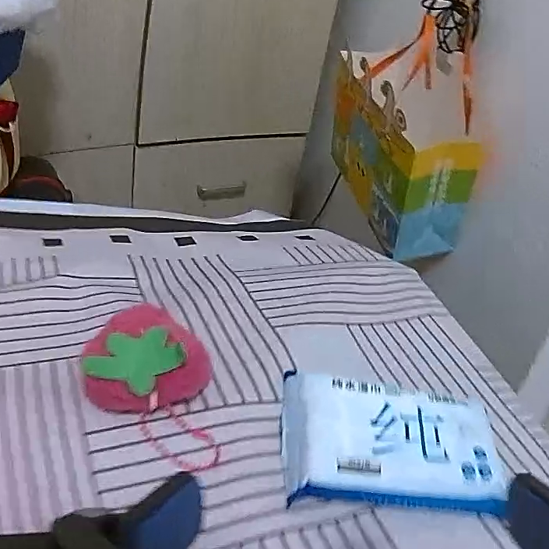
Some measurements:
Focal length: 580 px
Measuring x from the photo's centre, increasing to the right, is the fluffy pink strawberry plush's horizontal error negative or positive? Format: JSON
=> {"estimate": "negative"}
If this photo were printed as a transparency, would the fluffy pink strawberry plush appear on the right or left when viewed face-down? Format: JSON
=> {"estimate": "right"}
